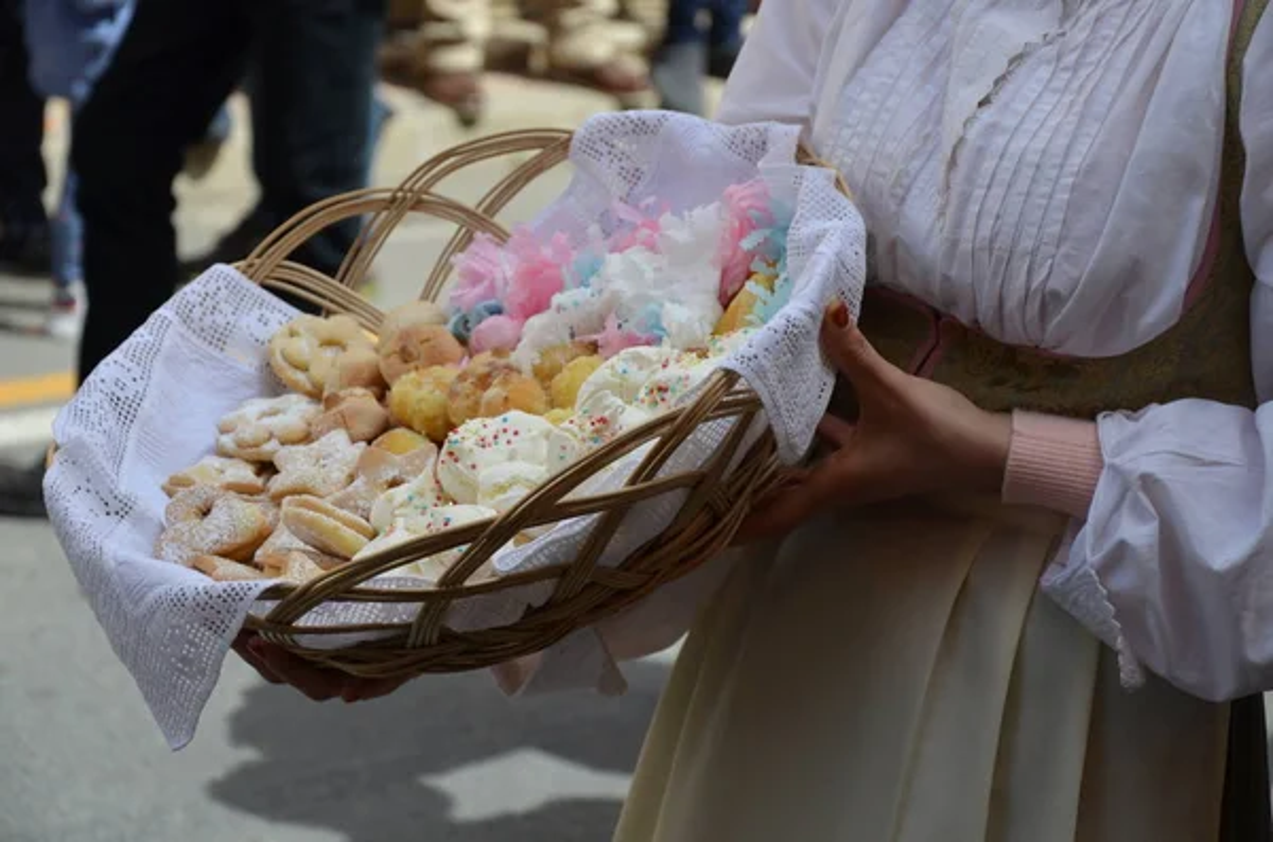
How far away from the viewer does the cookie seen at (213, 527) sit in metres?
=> 1.57 meters
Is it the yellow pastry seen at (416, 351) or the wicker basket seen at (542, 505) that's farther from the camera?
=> The yellow pastry
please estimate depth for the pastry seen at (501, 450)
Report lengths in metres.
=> 1.56 meters
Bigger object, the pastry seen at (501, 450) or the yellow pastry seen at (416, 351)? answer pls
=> The pastry
